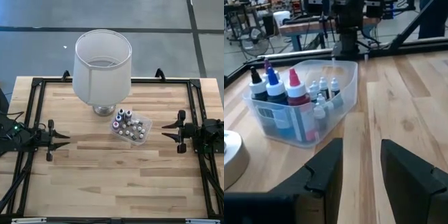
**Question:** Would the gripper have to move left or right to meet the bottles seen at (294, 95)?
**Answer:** Left

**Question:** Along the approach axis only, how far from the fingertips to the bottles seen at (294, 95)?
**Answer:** 8.7 in

